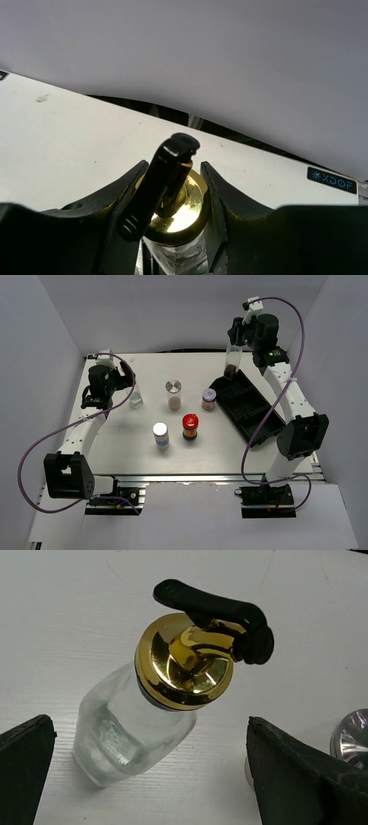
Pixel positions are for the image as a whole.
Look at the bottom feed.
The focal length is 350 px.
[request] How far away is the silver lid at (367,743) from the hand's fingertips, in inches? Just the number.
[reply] 7.8
